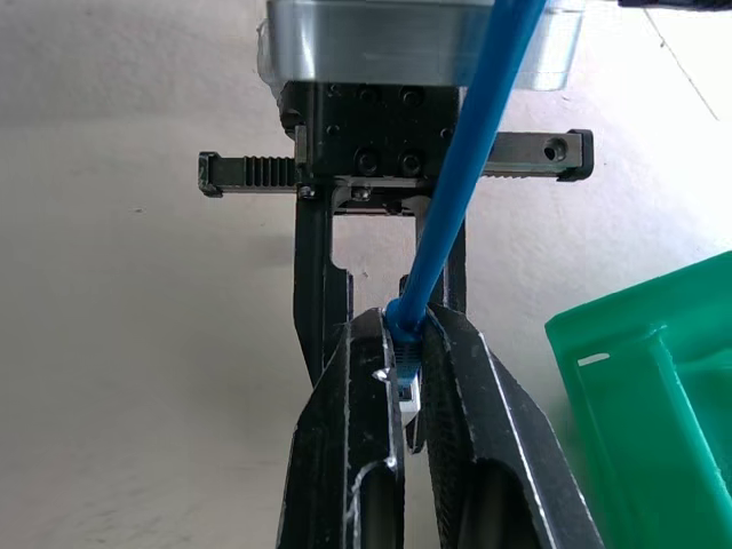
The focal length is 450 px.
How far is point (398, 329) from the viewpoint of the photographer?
0.088 metres

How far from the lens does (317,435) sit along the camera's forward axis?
0.061m

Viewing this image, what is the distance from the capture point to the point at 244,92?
19.7 centimetres

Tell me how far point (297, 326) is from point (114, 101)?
0.143 m

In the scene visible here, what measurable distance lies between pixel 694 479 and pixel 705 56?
238 mm

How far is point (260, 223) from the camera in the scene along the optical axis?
16.5 centimetres

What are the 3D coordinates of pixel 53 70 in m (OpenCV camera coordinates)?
(-0.133, -0.089, 0.193)

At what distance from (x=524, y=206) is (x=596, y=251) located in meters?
0.033

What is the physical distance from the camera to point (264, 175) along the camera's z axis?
5.01 inches

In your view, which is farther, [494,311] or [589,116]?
[589,116]

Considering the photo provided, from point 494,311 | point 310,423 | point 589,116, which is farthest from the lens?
point 589,116

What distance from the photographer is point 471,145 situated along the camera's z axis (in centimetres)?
6.1

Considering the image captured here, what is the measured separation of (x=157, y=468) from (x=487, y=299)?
120mm

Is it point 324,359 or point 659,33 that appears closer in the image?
point 324,359

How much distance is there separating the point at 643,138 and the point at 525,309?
114 millimetres

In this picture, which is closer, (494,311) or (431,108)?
(431,108)

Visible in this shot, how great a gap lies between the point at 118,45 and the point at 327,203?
16.0cm

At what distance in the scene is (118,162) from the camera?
0.573 ft

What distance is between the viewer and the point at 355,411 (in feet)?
0.206

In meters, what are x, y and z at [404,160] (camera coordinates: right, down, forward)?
(0.010, -0.026, 0.104)

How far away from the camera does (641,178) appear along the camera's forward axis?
0.197 m

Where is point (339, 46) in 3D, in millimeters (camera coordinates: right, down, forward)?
(-4, -40, 79)

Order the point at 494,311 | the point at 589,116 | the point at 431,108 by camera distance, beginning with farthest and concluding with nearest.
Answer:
the point at 589,116 > the point at 494,311 > the point at 431,108
